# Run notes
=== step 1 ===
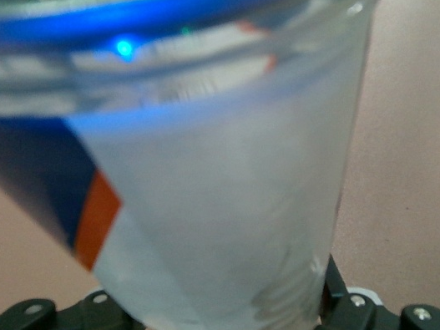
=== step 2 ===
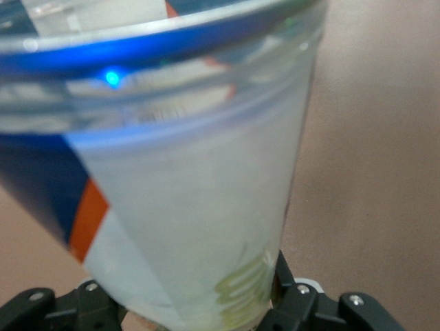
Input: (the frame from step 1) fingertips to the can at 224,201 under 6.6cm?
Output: no
